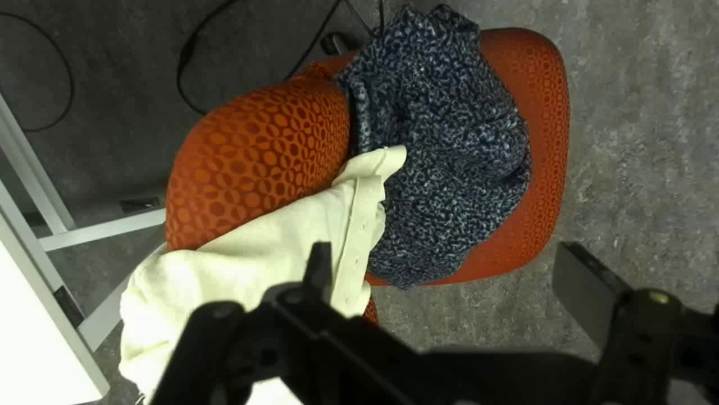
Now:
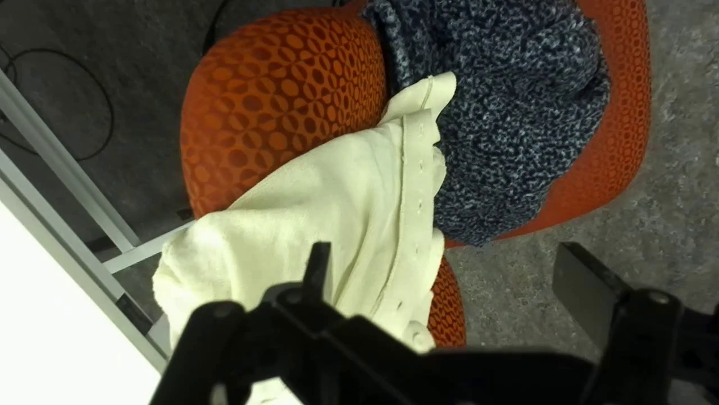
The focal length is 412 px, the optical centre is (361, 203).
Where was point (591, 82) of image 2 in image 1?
[516, 170]
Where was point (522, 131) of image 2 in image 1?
[454, 201]
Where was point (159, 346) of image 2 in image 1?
[87, 342]
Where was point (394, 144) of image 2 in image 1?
[345, 204]
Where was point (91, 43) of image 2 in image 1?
[65, 20]
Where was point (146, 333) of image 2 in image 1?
[77, 327]
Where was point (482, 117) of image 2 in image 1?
[423, 184]
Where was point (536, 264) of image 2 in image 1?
[454, 308]
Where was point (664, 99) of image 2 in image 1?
[581, 183]
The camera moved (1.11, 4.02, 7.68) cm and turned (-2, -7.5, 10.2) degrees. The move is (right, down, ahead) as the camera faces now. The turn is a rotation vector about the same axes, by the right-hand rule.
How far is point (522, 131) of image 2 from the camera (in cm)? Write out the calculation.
In image 1: (454, 201)
Lens distortion: small
With the camera's turn undone = (454, 201) rotated by (2, 7.5, -10.2) degrees = (509, 164)
Shift in y = 164 - 131 = 33 px
Pixels from centre = 164 - 203 = -39 px
Depth = (focal length * move down - pixels from centre * move ahead) / shift = (412 * 4.02 - (-39) * 7.68) / 33 = (1656.24 - (-299.52)) / 33 = 1955.76 / 33 = 59.3 cm
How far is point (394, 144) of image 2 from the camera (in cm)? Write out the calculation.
In image 1: (345, 204)
Lens distortion: small
With the camera's turn undone = (345, 204) rotated by (2, 7.5, -10.2) degrees = (398, 188)
Shift in y = 188 - 144 = 44 px
Pixels from centre = 188 - 203 = -15 px
Depth = (focal length * move down - pixels from centre * move ahead) / shift = (412 * 4.02 - (-15) * 7.68) / 44 = (1656.24 - (-115.2)) / 44 = 1771.44 / 44 = 40.3 cm
